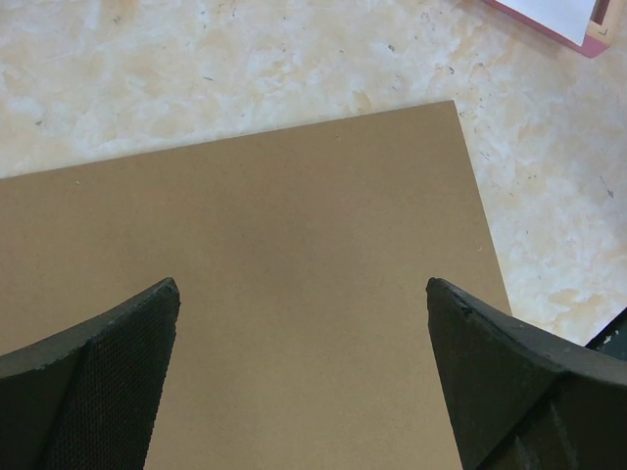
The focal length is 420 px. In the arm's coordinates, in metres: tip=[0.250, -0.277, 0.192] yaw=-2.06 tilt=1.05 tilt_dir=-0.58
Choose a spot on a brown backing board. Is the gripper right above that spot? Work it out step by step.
Brown backing board: at (300, 222)
Going straight down, the gripper lands at: (269, 299)
Gap right in the picture: about 0.023 m
Gap up in the picture: about 0.060 m
Picture right, in the arm's axes = (cos(yaw), sin(yaw)) = (cos(-2.06), sin(-2.06)) = (-0.470, -0.883)
Picture up, in the arm's axes = (-sin(yaw), cos(yaw)) = (0.883, -0.470)
Move = gap right * picture right + gap up * picture up = 0.023 * (-0.470, -0.883) + 0.060 * (0.883, -0.470) = (0.042, -0.049) m
Target = tip + move = (0.250, -0.277) + (0.042, -0.049) = (0.292, -0.326) m
Length of the move = sqrt(0.042^2 + (-0.049)^2) = 0.065 m
Lined up (within 0.02 m)? 0.065 >= 0.02, so no
